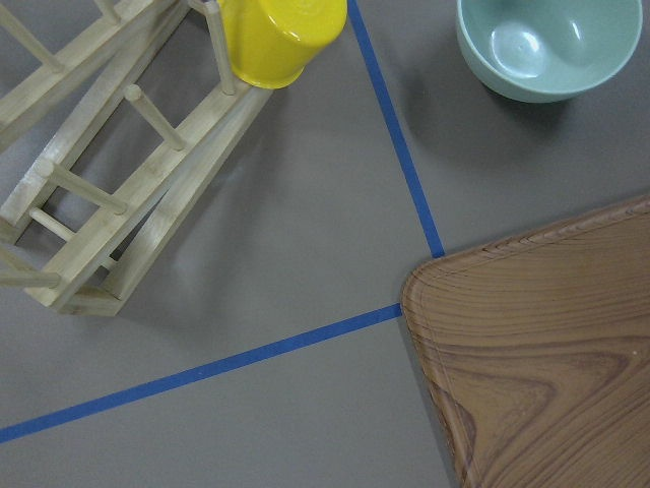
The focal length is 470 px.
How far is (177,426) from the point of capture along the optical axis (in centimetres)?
35.1

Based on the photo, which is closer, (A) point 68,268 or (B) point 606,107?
(A) point 68,268

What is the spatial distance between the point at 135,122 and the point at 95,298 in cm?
15.4

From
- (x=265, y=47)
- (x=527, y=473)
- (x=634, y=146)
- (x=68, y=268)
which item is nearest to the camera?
(x=68, y=268)

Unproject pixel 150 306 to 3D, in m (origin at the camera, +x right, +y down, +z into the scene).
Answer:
(-0.135, 0.046, 0.364)

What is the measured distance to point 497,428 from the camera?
0.337 m

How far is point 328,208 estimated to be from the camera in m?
0.375

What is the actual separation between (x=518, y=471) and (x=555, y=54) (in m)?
0.324

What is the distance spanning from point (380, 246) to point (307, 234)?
58mm

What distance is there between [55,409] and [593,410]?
15.57 inches

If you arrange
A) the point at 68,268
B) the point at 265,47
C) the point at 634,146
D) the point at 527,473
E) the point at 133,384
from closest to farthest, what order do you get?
the point at 68,268, the point at 265,47, the point at 527,473, the point at 133,384, the point at 634,146

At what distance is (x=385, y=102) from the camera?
0.387 meters

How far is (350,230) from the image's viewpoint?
372 mm

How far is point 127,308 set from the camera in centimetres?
36.4

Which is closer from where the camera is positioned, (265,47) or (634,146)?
(265,47)

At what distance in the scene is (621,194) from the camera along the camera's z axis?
0.373 meters

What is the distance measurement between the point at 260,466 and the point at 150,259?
0.174 m

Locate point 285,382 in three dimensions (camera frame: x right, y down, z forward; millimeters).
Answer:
(-30, 102, 355)

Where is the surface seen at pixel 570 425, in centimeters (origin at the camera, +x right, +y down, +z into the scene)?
(17.5, 12.8, 33.6)

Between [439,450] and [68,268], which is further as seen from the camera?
[439,450]

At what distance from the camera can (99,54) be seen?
33.7 centimetres

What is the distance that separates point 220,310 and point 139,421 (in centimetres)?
10.0

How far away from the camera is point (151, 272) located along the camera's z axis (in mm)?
368
